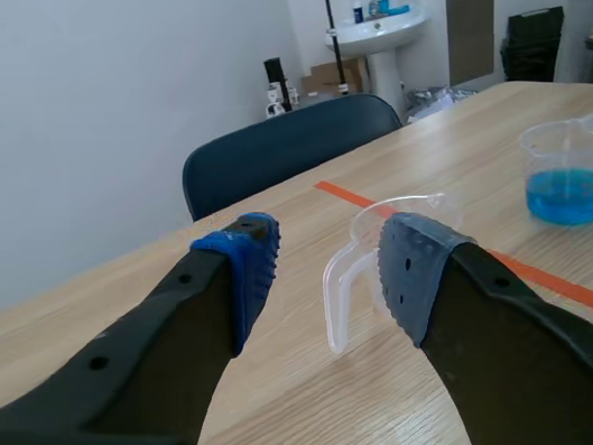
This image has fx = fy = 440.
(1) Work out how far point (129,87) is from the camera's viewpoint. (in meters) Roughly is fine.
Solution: Approximately 1.9 meters
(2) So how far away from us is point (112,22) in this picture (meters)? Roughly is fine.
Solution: Approximately 1.8 meters
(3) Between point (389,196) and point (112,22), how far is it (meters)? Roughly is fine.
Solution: Approximately 1.7 meters
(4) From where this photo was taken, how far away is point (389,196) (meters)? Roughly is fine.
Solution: Approximately 0.6 meters
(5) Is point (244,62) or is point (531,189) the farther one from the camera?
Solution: Point (244,62)
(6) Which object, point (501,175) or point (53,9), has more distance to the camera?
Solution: Point (53,9)
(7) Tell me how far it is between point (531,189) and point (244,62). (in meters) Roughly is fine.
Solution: Approximately 2.0 meters
